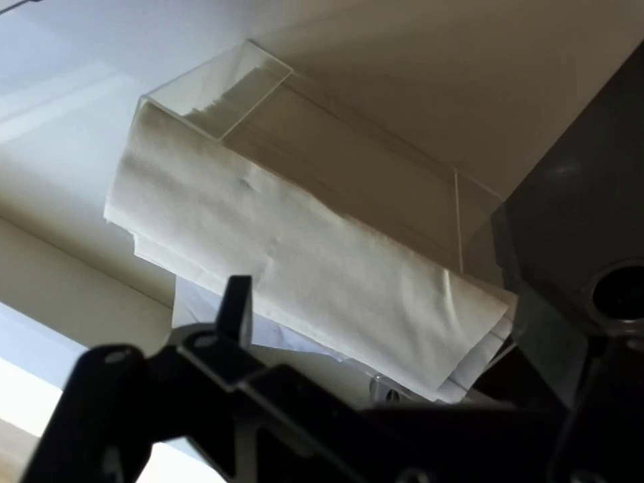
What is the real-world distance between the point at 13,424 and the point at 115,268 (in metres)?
0.426

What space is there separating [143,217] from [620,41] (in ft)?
1.150

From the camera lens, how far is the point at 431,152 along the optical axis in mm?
433

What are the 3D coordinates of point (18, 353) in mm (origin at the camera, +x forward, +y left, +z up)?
(531, 340, -125)

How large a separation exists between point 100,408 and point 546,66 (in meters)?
0.394

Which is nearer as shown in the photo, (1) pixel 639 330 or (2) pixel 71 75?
(2) pixel 71 75

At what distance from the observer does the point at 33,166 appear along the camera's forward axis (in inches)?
20.85

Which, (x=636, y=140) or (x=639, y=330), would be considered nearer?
(x=636, y=140)

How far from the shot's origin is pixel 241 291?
0.468 feet

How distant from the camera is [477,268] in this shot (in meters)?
0.318

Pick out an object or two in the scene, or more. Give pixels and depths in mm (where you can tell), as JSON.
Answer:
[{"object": "sink", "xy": [612, 190], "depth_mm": 596}, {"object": "clear box", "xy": [225, 87]}]

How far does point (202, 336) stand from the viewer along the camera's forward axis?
0.375 feet

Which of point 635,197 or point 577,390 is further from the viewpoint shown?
point 635,197

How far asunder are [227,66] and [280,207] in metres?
0.200

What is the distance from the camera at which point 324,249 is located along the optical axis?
0.287 metres

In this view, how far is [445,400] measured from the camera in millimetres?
313

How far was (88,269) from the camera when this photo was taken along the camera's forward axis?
0.580 meters

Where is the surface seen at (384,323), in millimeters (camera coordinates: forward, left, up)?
(297, -37, -49)
